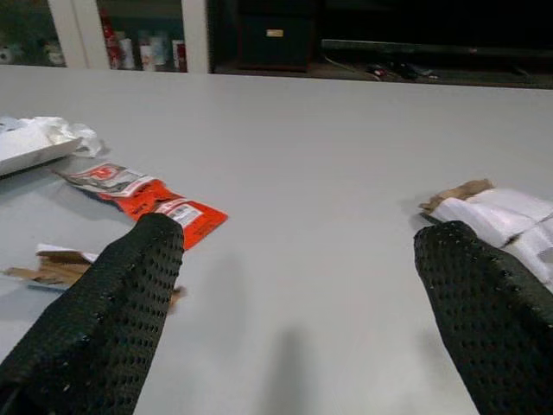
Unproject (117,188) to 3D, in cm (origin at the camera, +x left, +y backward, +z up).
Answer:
(13.9, -31.3, 1.6)

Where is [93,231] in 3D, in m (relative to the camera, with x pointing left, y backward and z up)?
(0.133, -0.262, -0.019)

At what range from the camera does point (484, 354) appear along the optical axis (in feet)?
0.233

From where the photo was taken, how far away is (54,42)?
1.142 m

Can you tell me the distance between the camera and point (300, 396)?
165 mm

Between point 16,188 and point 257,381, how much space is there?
0.275 meters

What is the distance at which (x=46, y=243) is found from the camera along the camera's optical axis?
0.248m

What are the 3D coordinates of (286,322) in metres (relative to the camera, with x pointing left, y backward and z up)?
(-0.008, -0.201, -0.067)

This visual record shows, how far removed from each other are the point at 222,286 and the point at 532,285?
179mm

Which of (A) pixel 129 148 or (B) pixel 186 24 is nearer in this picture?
(A) pixel 129 148

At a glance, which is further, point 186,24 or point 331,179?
point 186,24

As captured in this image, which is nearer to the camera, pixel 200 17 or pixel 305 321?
pixel 305 321

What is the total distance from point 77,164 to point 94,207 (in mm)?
93

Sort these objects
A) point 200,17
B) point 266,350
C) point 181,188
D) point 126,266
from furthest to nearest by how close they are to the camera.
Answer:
point 200,17
point 181,188
point 266,350
point 126,266

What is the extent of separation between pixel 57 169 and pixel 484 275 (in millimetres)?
375

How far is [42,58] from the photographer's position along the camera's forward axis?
1.169 m

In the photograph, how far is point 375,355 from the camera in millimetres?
185

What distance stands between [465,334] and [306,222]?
208mm

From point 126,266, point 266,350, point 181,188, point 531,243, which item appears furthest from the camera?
point 181,188

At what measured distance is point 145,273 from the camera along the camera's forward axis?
75 mm

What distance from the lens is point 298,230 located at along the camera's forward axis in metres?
0.275

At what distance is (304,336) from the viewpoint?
0.635ft
